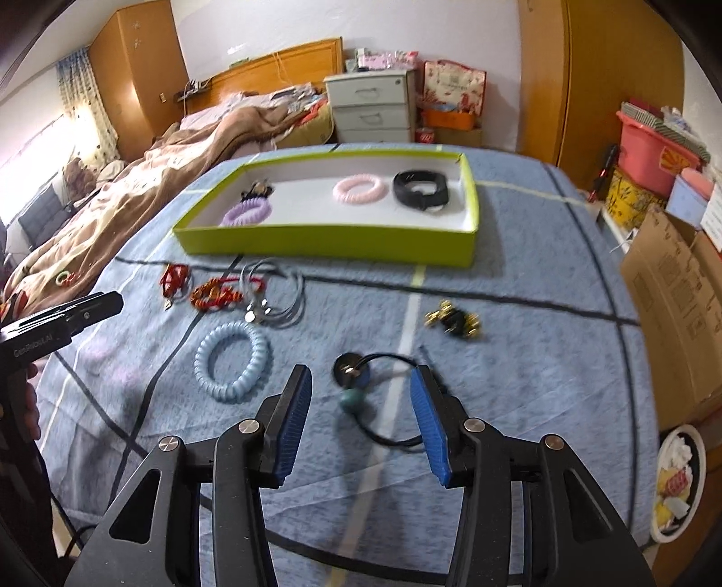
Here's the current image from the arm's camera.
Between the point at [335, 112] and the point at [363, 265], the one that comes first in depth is the point at [363, 265].
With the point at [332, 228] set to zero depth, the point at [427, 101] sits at 99.6 centimetres.
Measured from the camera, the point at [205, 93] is 145.7 centimetres away.
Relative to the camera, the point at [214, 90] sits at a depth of 144.0 centimetres.
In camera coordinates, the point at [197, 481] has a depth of 6.1 centimetres.
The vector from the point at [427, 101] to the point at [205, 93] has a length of 169.5 centimetres.
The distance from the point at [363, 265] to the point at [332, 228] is 3.5 centimetres.
